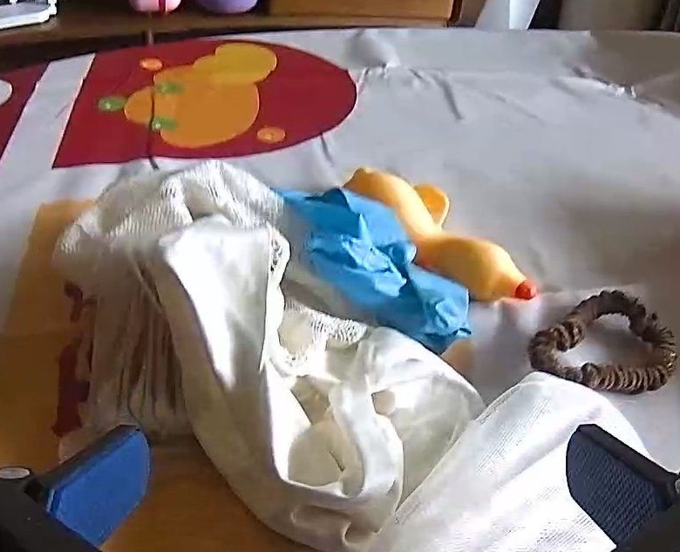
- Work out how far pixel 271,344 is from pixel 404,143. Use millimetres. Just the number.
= 245
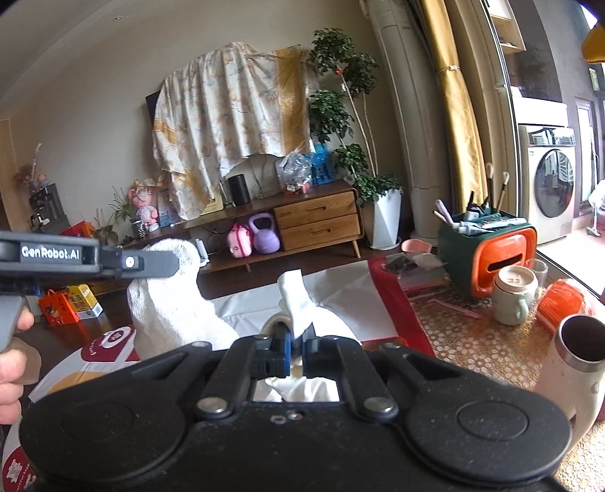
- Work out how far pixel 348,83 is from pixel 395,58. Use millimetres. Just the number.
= 338
